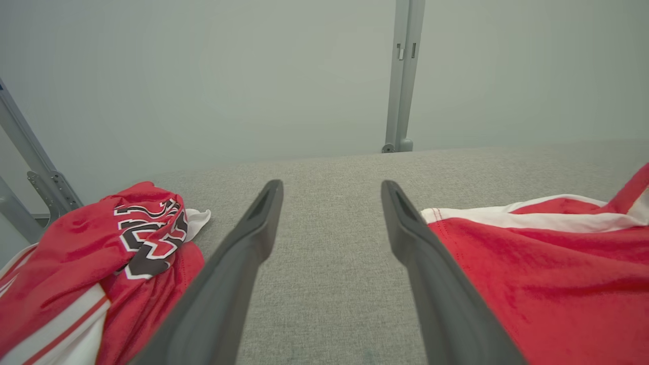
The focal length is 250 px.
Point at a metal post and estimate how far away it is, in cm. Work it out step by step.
Position in the image: (403, 76)
Edge pixels: (390, 75), (415, 77)
Span in the image = sqrt((415 - 390)^2 + (77 - 75)^2) = 25 px
Physical span: about 6.7 cm
Depth = focal length * physical span / span in the image = 250 * 6.7 / 25 = 67.0 cm
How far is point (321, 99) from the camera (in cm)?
64.4
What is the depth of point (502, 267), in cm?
19.3
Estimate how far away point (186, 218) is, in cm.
24.5
